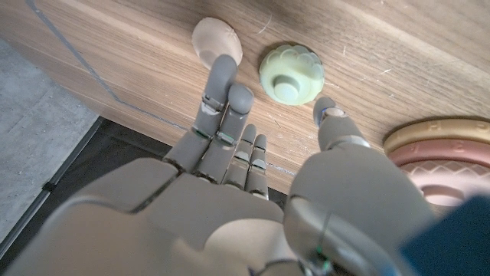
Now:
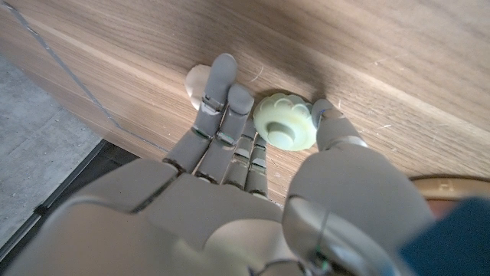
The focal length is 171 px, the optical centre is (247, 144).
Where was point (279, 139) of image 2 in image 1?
[285, 92]
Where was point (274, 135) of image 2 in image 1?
[280, 88]
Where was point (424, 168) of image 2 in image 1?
[417, 112]
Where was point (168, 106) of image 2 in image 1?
[172, 70]
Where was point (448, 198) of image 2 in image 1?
[435, 136]
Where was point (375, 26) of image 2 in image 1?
out of view
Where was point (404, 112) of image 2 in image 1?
[404, 54]
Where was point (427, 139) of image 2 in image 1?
[422, 81]
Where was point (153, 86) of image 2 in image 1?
[156, 48]
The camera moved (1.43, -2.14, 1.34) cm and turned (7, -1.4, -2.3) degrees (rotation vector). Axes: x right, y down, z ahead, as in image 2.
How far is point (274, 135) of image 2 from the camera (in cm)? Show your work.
In image 1: (280, 88)
Lens distortion: small, but non-square pixels can throw off triangulation
Depth by eye ≈ 14.8 cm
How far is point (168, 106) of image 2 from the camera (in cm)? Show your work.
In image 1: (172, 70)
Lens distortion: small, but non-square pixels can throw off triangulation
Depth by eye ≈ 24.8 cm
